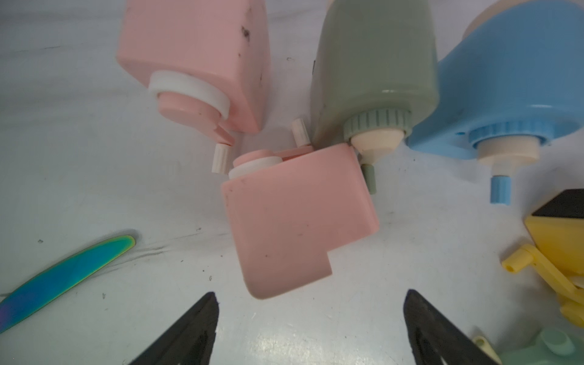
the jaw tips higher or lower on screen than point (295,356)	higher
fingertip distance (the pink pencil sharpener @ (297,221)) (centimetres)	3
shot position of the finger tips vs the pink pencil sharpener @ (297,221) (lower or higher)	lower
